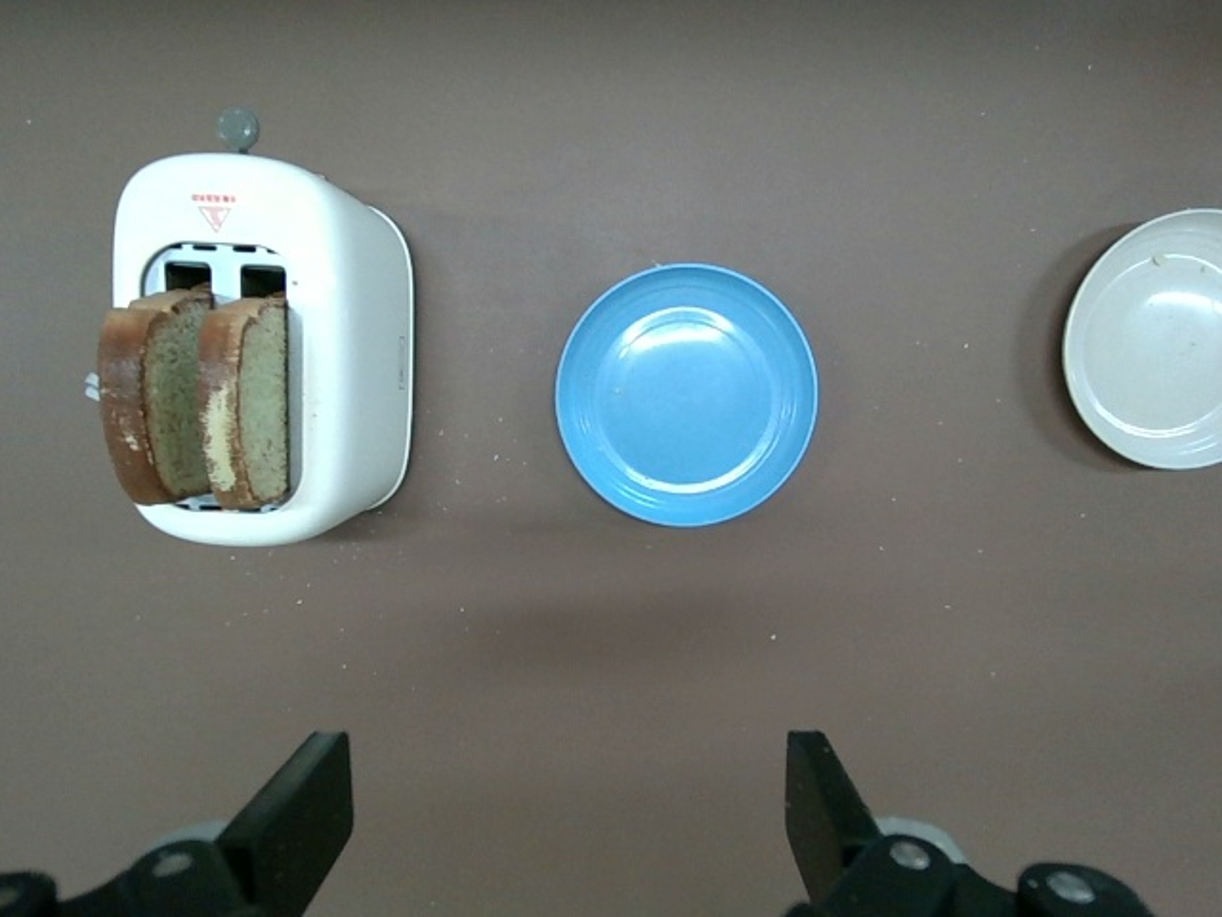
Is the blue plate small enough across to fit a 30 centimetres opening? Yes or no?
yes
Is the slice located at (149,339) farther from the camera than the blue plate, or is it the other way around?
I think the blue plate.
